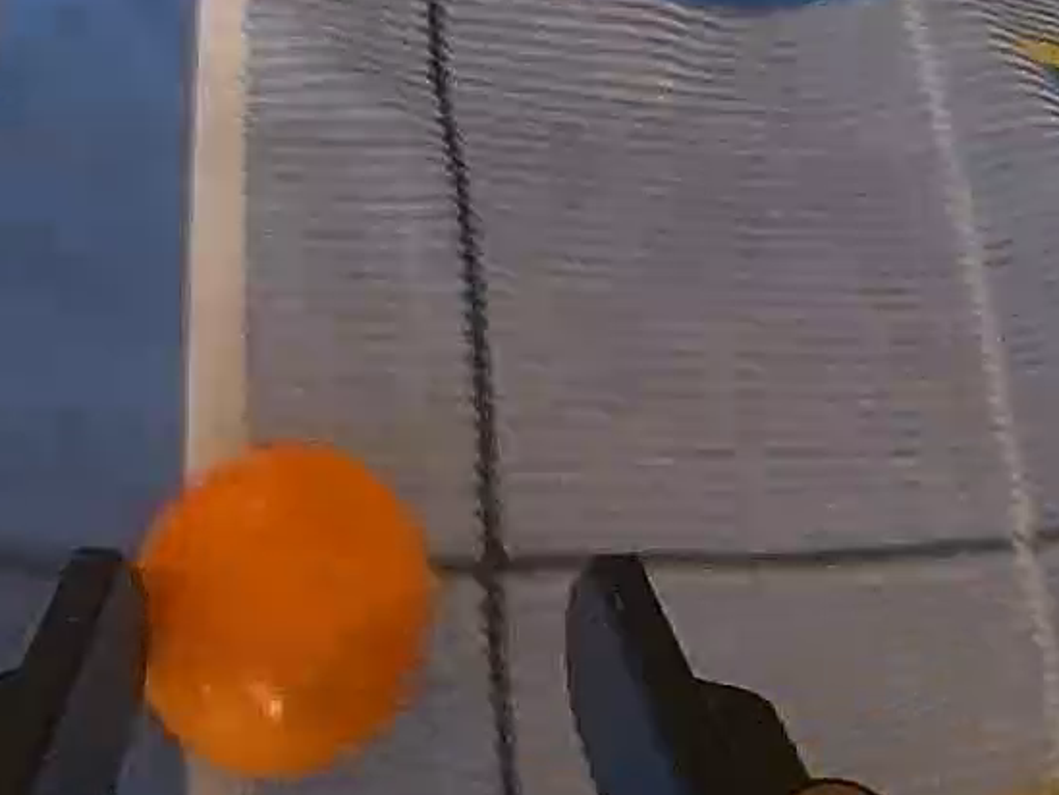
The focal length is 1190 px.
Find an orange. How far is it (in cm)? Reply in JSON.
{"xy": [284, 566], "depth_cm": 12.6}
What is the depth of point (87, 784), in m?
0.092
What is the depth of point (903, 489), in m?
0.172
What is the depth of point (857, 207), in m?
0.195
